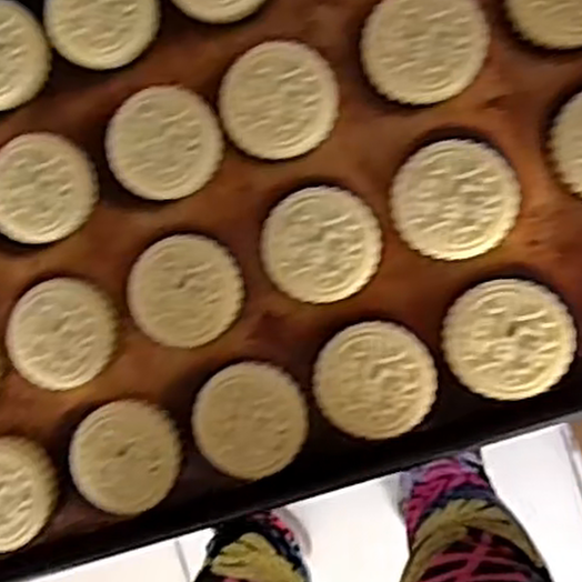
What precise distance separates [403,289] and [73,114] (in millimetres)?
253

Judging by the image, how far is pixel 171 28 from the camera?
1.736ft

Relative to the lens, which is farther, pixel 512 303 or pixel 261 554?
pixel 261 554

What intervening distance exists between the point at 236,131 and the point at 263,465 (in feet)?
0.704

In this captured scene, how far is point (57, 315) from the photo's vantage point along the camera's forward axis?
20.83 inches

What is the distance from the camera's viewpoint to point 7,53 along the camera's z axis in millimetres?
516

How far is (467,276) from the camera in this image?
0.518 meters

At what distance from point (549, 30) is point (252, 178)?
0.201 meters

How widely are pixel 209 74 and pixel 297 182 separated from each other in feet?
0.311

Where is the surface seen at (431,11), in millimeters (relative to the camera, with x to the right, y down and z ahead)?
(85, -171, 495)

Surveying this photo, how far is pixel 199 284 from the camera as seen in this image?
0.515 meters

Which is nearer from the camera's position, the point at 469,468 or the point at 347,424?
the point at 347,424

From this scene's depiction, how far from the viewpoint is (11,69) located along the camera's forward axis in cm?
51.7

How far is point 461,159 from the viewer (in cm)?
49.7

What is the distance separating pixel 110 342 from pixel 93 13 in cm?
21.6

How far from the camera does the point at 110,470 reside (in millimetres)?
524

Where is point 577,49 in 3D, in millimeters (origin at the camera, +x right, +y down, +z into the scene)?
(176, -150, 510)

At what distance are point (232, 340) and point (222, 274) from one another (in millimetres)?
51

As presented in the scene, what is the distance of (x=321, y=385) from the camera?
1.689 feet

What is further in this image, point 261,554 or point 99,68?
point 261,554

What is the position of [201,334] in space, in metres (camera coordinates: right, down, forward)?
(-0.058, 0.028, 0.519)
